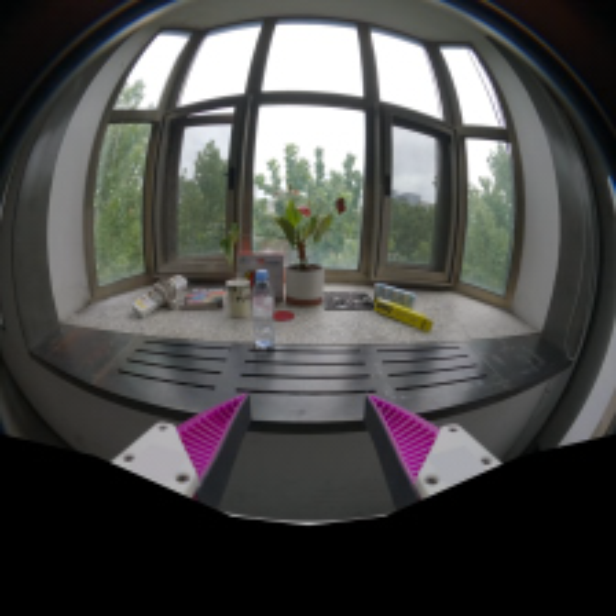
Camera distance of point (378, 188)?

About 114.9 cm.

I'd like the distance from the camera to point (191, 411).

About 41.4 cm.

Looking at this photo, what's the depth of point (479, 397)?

About 45.2 cm.

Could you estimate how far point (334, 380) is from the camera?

About 54.9 cm.

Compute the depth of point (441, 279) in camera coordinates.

About 134.4 cm.

